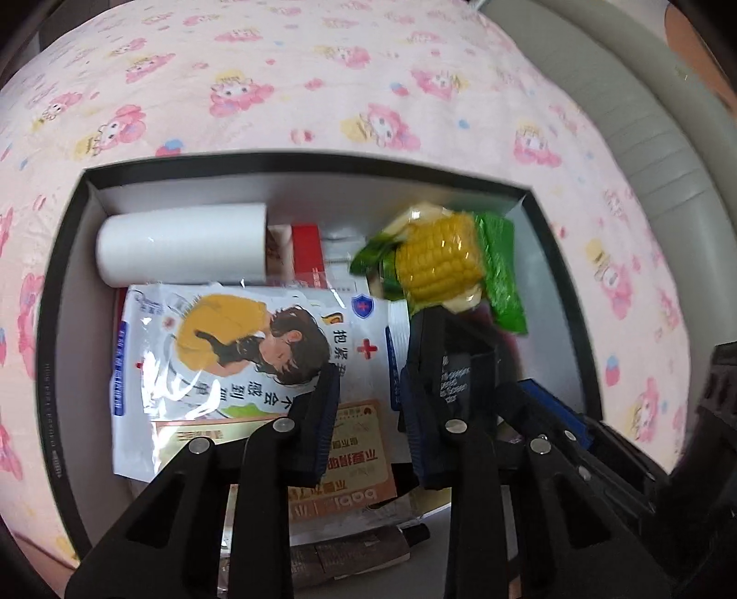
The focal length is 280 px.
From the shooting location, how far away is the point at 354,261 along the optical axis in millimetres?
183

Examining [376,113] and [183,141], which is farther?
[376,113]

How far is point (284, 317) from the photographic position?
12.8 centimetres

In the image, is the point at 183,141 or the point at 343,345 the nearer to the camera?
the point at 343,345

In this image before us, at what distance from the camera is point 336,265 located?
181 mm

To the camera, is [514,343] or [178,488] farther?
[514,343]

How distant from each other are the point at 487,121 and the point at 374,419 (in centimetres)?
40.2

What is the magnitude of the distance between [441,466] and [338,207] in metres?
0.150

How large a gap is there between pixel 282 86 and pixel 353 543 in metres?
0.433

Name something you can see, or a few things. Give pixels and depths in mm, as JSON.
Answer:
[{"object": "white roll", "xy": [179, 244], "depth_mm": 114}, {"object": "corn pack", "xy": [442, 267], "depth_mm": 152}]

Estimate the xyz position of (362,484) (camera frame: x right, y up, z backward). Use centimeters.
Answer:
(-0.2, -8.6, -11.3)

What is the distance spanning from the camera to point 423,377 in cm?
10.4

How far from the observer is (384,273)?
0.569 feet

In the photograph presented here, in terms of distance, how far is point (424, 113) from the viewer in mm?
308

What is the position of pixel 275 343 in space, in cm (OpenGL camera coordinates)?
(-4.2, -1.9, -12.3)

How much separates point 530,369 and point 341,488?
6.77 inches

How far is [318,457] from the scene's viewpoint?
0.069 m

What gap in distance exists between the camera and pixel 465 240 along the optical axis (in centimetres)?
14.7
